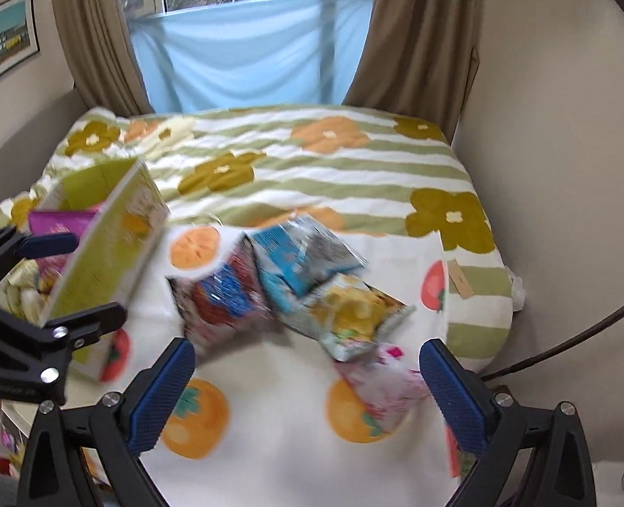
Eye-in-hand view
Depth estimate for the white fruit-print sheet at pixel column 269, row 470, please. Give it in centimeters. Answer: Approx. 19.9 centimeters
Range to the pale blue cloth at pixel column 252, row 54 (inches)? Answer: Approx. 42.7 inches
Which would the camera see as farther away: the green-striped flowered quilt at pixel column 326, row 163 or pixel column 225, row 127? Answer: Pixel column 225, row 127
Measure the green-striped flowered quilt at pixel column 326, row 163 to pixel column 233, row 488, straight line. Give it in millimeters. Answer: Approx. 821 millimeters
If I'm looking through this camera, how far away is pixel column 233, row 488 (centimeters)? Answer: Approx. 18.1 centimeters
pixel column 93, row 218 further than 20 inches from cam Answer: No
